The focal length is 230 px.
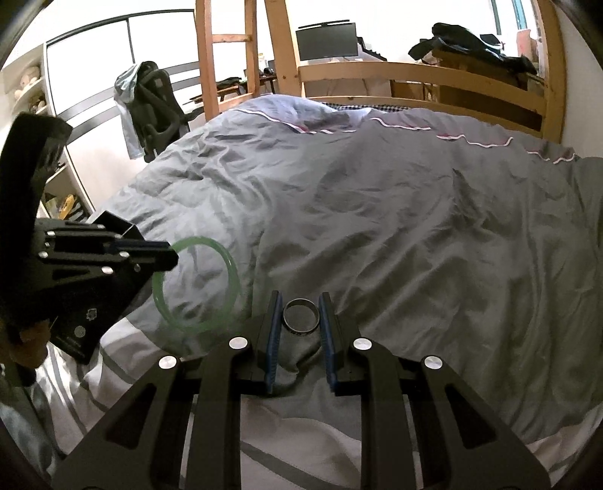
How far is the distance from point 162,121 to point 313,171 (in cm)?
142.0

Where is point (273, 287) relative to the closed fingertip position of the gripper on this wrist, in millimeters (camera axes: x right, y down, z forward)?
(-26, 3, 77)

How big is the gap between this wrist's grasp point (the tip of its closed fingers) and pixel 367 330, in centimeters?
5.8

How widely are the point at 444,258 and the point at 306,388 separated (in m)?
0.152

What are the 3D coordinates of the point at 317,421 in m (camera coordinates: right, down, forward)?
(0.009, 0.101, 0.105)

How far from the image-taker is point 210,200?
1.116ft

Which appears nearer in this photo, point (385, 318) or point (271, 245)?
point (385, 318)

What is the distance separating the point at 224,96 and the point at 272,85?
54.8 centimetres

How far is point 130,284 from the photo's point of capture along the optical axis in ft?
0.384

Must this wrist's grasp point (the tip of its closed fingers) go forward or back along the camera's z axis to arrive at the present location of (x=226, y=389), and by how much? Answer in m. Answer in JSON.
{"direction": "back", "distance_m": 0.075}

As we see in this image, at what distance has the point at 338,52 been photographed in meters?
1.366

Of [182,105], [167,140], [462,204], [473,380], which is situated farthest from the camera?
[182,105]

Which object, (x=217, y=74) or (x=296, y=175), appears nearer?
(x=296, y=175)

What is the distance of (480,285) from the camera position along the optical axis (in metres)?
0.155

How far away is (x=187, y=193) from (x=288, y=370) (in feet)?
1.098

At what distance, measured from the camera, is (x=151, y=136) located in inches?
45.09

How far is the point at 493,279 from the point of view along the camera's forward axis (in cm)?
15.4

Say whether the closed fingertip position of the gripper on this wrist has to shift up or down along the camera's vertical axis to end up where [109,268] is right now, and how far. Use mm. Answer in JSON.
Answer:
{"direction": "up", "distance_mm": 22}

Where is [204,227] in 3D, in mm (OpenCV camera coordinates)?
(-126, -22, 287)

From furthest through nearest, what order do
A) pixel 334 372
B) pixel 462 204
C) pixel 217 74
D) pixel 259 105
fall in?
1. pixel 217 74
2. pixel 259 105
3. pixel 462 204
4. pixel 334 372

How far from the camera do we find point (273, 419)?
0.121 m

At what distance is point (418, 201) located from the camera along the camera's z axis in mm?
246

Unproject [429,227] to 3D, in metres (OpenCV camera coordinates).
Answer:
(0.127, -0.016, 0.207)

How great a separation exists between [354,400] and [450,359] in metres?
0.073

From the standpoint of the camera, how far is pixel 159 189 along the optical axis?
1.184 ft

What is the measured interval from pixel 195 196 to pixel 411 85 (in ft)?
6.025

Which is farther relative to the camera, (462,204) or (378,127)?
(378,127)
